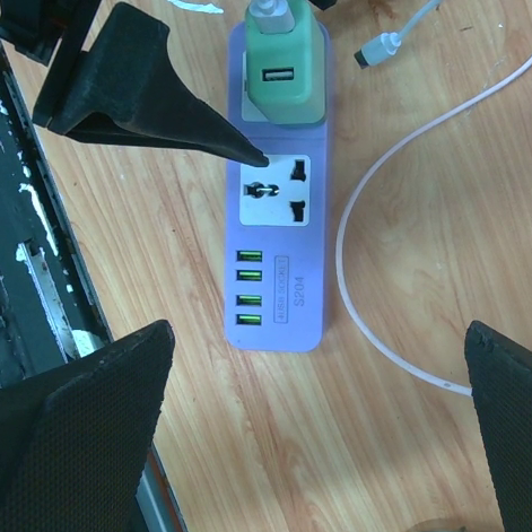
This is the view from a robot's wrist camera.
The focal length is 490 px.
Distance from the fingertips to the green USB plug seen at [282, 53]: 4.2 inches.
